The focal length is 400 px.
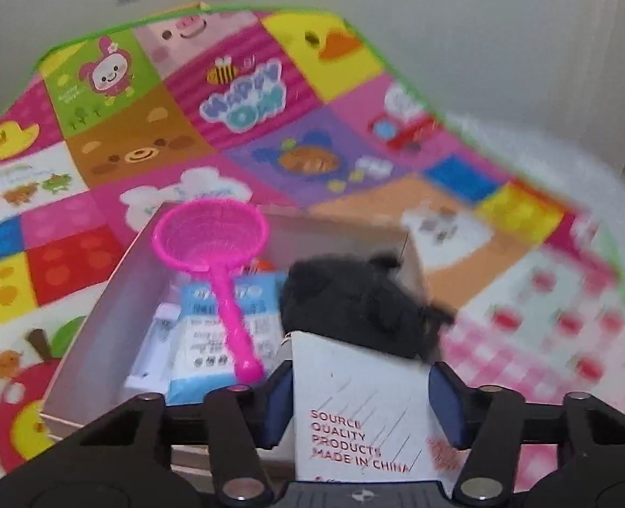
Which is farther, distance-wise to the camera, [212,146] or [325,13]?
[325,13]

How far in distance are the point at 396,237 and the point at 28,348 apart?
302mm

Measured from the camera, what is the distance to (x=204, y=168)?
20.43 inches

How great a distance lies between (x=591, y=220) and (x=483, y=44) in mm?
759

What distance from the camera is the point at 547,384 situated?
0.833 feet

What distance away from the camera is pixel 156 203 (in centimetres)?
43.3

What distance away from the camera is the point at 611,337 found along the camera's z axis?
0.965 ft

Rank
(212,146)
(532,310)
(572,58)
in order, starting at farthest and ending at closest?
1. (572,58)
2. (212,146)
3. (532,310)

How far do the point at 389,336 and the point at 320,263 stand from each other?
2.23 inches

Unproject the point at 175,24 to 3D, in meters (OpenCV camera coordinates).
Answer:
(-0.255, -0.406, 0.609)

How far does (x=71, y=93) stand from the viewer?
599mm

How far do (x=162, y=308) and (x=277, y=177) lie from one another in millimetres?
272

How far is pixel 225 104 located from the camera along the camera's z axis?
612 millimetres

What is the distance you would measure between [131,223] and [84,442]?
0.37m

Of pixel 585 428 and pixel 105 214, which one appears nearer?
pixel 585 428

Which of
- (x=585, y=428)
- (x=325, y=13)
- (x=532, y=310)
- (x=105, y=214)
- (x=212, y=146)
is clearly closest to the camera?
(x=585, y=428)

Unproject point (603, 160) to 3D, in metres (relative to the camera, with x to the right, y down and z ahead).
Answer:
(0.917, -0.318, 1.029)

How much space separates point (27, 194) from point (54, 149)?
142 millimetres

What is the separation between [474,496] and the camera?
0.05m

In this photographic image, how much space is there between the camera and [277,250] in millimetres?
324

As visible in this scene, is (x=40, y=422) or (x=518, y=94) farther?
(x=518, y=94)

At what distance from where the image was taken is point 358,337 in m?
0.19

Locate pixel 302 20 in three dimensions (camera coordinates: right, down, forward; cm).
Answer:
(-2.9, -41.5, 63.6)
